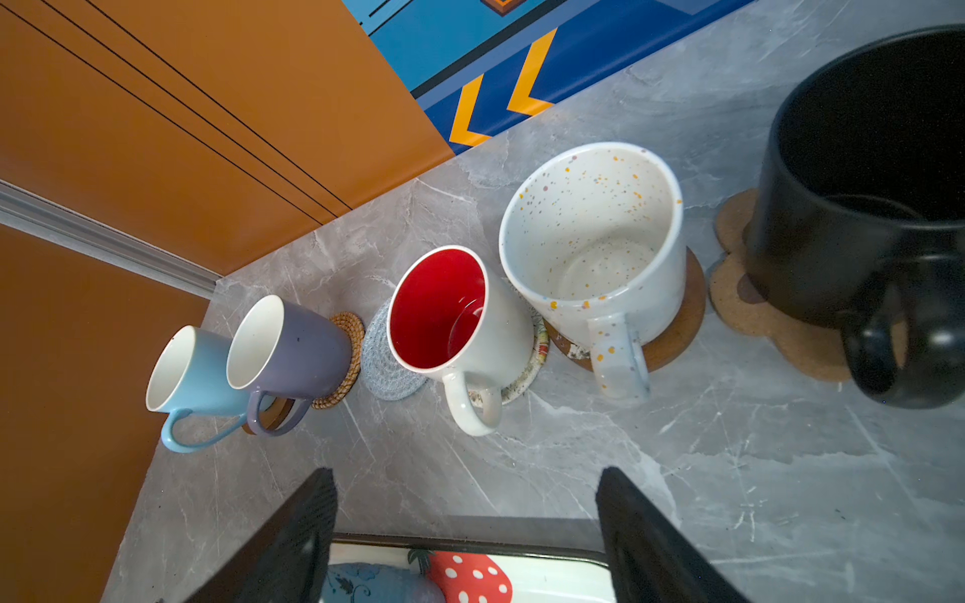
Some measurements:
Question: speckled cup visible? Yes or no?
Answer: Yes.

Question: Do you have the paw-print coaster in sight? Yes or no?
Answer: Yes.

